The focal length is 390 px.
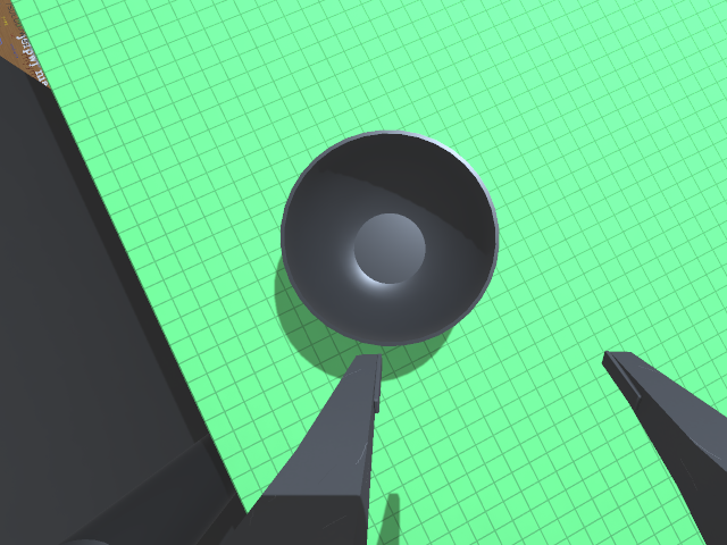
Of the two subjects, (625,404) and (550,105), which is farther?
(550,105)

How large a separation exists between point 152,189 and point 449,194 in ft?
0.868

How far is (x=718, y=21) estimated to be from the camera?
0.361 m

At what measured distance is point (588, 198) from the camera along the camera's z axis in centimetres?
35.2

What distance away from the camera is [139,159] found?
0.377 meters

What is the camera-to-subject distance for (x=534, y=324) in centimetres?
34.5

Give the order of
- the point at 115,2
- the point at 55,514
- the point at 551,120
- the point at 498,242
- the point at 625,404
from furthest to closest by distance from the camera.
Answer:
1. the point at 55,514
2. the point at 115,2
3. the point at 551,120
4. the point at 625,404
5. the point at 498,242

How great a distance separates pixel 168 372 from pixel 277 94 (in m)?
0.741

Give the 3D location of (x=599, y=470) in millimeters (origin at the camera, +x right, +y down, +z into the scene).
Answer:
(215, 180, 331)

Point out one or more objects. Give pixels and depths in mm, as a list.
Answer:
- bowl [390,237]: 355 mm

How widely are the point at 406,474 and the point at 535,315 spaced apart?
18.4 centimetres

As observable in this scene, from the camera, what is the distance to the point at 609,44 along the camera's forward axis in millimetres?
364

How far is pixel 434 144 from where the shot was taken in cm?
29.5

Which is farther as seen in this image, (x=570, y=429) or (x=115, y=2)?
(x=115, y=2)

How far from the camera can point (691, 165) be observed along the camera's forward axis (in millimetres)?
350

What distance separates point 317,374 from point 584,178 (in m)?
0.310

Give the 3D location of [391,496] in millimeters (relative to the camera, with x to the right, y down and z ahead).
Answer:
(27, 195, 340)

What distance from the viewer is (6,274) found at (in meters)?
0.650
